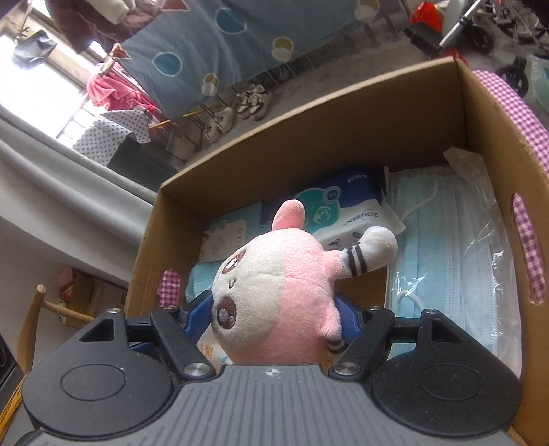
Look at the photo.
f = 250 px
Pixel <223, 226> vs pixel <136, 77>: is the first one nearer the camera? yes
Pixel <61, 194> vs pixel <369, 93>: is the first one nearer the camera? no
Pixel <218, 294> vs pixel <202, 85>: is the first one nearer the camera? yes
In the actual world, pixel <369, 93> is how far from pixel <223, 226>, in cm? about 24.5 centimeters
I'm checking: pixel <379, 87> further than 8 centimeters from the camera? yes
